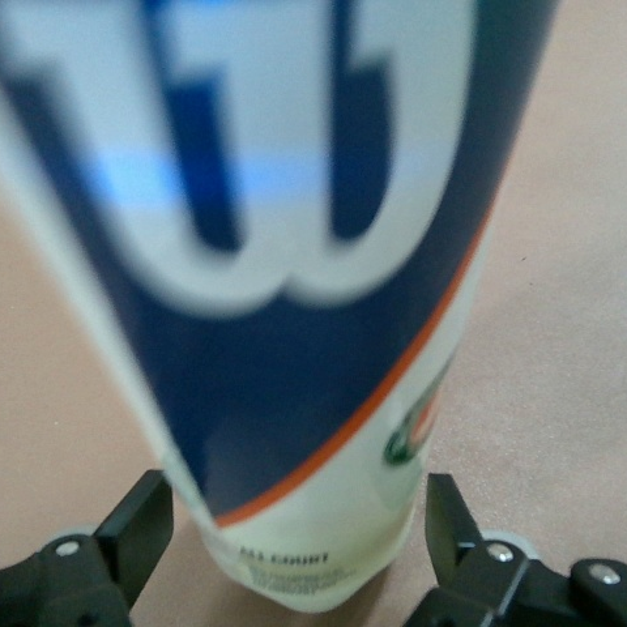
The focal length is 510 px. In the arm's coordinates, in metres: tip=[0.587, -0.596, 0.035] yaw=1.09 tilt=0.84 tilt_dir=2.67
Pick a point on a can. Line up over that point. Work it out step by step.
Can: pixel (254, 183)
Spot straight below the gripper: (300, 510)
Error right in the picture ≈ 0.001 m
Error up in the picture ≈ 0.000 m
Picture right, in the arm's axes = (cos(yaw), sin(yaw)) = (cos(1.09), sin(1.09)) = (0.462, 0.887)
Picture up, in the arm's axes = (-sin(yaw), cos(yaw)) = (-0.887, 0.462)
Move = error right · picture right + error up · picture up = 0.001 · (0.462, 0.887) + 0.000 · (-0.887, 0.462) = (0.000, 0.001) m
Target = tip + move = (0.587, -0.596) + (0.000, 0.001) = (0.587, -0.595) m
Length of the move = √(0.000² + 0.001²) = 0.001 m
Lined up before moving (within 0.02 m)? 0.001 < 0.02, so yes
